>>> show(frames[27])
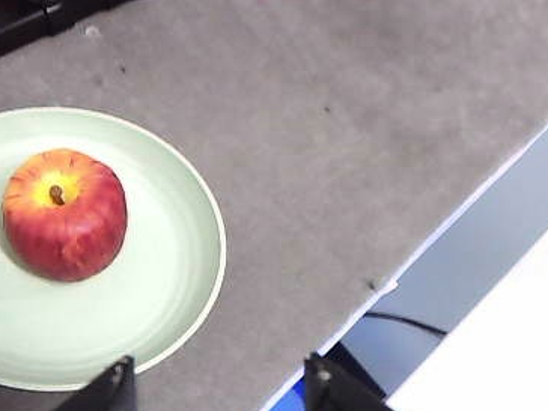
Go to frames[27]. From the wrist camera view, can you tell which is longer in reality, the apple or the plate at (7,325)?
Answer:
the plate
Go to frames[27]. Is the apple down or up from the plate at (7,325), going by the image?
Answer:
up
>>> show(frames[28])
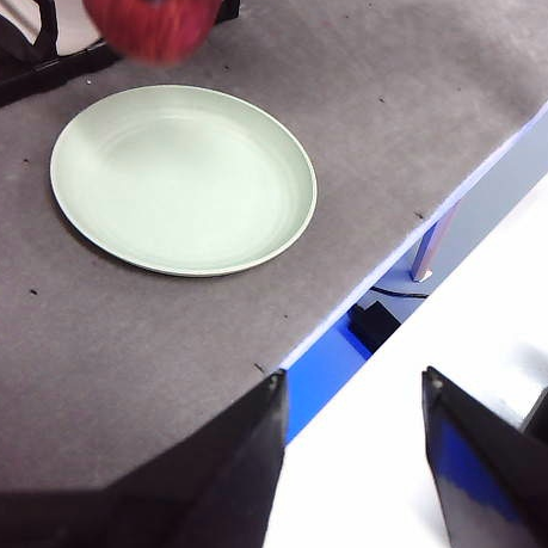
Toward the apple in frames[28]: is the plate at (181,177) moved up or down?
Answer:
up
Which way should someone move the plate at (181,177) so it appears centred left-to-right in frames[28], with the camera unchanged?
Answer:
right
